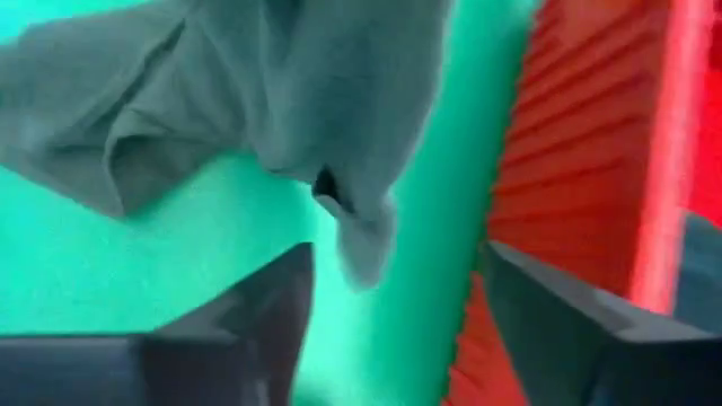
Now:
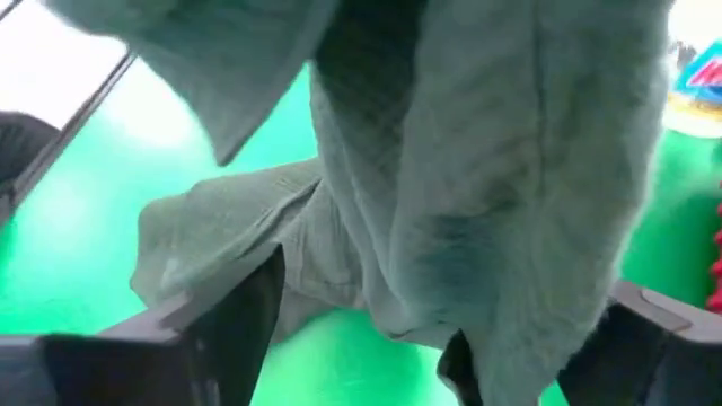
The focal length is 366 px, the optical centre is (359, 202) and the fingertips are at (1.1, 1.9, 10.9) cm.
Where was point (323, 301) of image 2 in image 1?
[209, 144]
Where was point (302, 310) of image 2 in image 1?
[192, 153]
